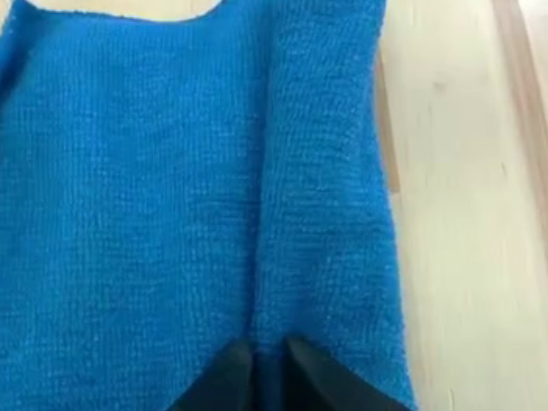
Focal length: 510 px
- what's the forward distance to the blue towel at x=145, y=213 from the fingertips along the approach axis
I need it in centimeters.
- 2.3 centimeters
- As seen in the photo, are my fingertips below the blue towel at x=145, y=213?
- yes
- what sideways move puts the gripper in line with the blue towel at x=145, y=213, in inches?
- left by 1.1 inches
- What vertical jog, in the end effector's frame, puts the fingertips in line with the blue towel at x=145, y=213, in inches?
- up by 1.1 inches
